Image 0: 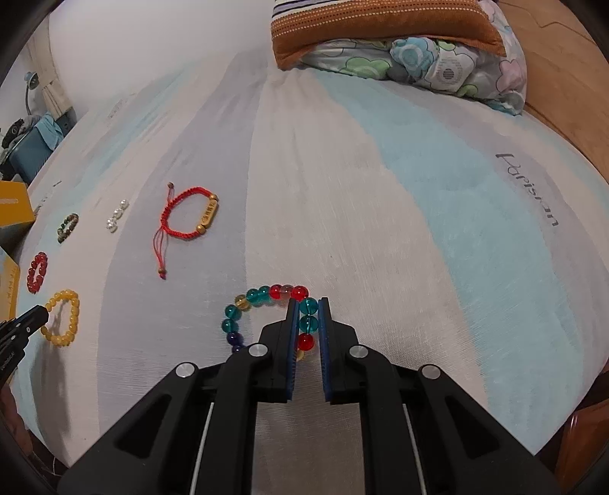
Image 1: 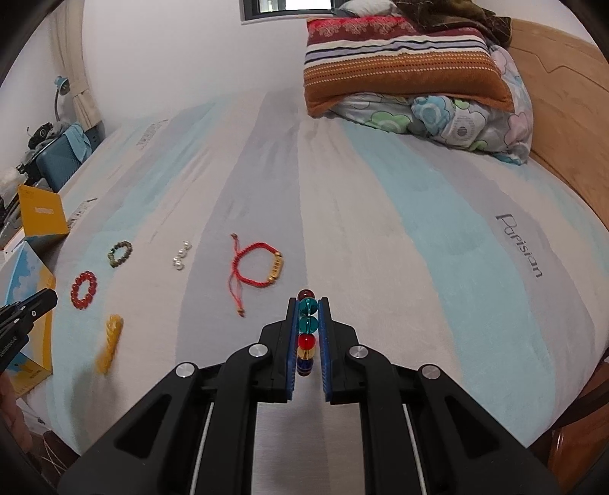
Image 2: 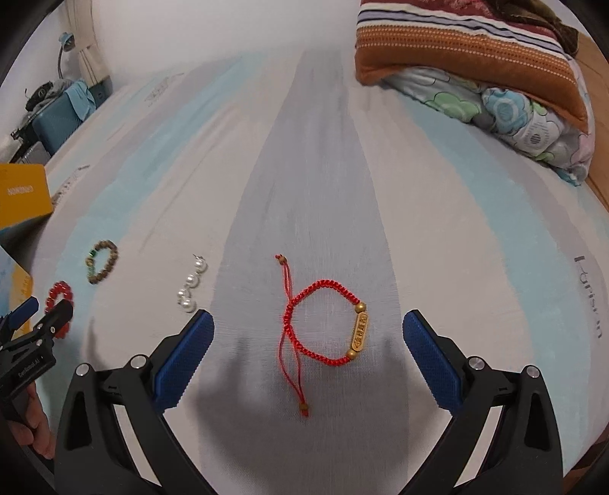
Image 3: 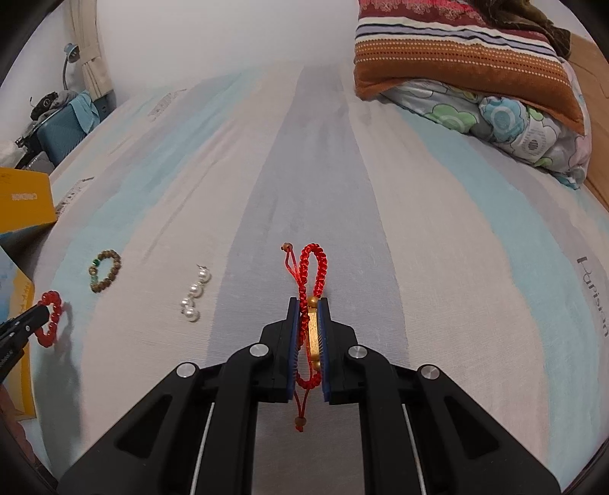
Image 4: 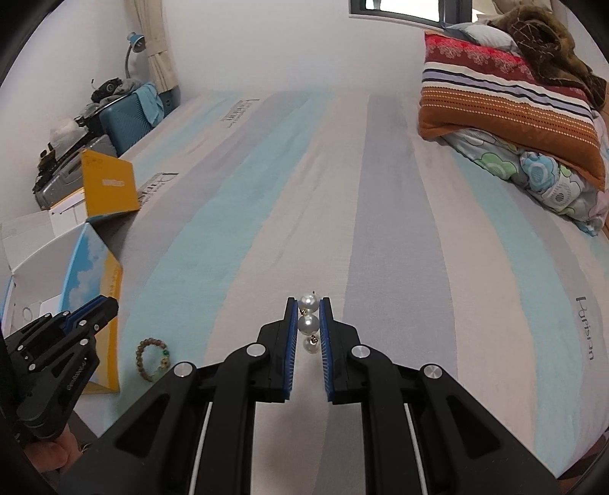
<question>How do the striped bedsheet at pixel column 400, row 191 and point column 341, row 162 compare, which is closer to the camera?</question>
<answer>the striped bedsheet at pixel column 400, row 191</answer>
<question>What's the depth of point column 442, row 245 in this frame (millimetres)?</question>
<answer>~342mm</answer>
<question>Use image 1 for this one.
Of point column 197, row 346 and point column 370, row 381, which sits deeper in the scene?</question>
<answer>point column 197, row 346</answer>
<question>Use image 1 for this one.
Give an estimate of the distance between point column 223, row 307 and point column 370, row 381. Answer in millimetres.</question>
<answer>~216mm</answer>
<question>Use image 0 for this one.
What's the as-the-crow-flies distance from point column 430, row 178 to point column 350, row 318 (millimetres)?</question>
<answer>~170mm</answer>
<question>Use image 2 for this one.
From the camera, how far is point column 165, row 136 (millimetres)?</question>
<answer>~371mm</answer>
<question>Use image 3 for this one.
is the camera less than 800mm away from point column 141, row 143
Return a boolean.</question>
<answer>true</answer>
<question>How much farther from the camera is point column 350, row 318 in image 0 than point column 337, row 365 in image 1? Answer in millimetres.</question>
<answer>72mm</answer>
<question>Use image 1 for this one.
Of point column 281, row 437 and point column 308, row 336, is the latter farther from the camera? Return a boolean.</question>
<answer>false</answer>
